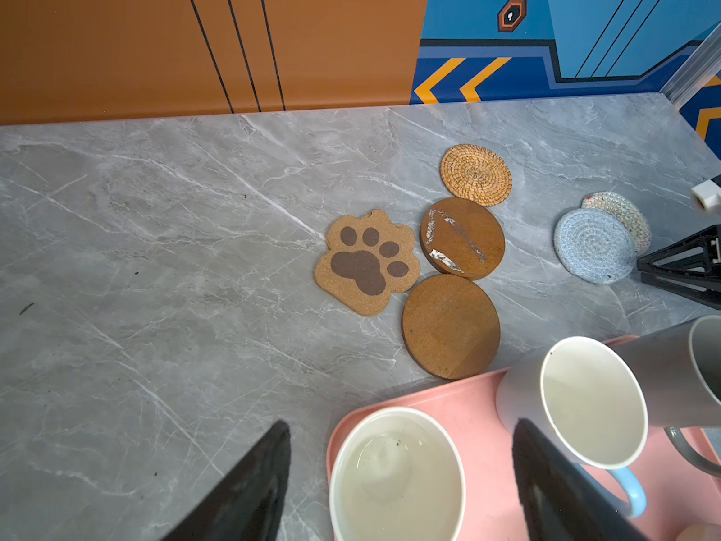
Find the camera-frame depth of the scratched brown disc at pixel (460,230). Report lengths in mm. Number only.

384

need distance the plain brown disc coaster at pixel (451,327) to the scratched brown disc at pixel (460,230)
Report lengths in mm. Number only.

120

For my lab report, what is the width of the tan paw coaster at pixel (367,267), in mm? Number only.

114

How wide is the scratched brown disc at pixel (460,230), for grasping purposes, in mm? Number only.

109

